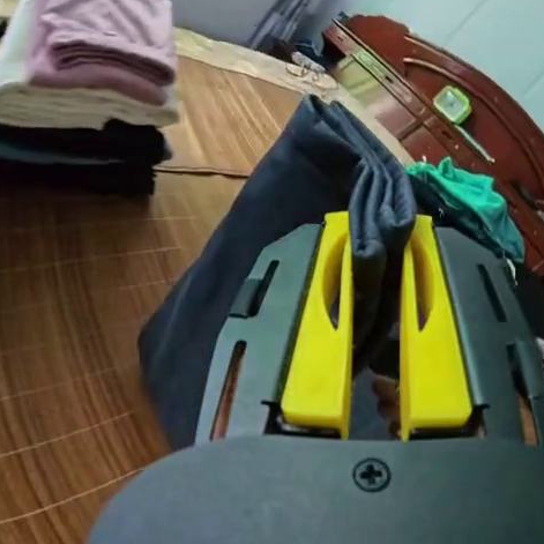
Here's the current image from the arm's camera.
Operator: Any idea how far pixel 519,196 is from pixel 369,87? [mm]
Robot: ~1240 mm
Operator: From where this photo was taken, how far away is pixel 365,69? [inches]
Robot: ~76.8 in
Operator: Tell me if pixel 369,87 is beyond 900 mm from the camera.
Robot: Yep
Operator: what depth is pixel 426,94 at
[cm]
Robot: ~177.0 cm
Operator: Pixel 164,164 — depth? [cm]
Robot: ~75.4 cm
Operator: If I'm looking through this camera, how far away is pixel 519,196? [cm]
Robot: ~137.7 cm
